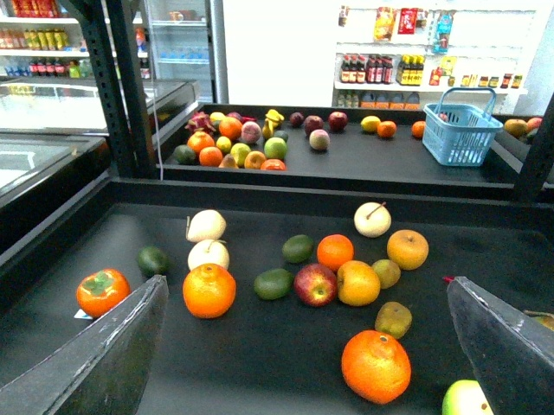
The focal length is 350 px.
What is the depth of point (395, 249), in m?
0.754
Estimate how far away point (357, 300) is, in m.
0.644
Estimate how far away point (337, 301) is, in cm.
67.6
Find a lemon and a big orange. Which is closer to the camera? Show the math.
Lemon: pixel (371, 124), depth: about 152.3 cm
Big orange: pixel (376, 366), depth: about 47.8 cm
Comparison: 47.8 < 152.3
Closer to the camera: big orange
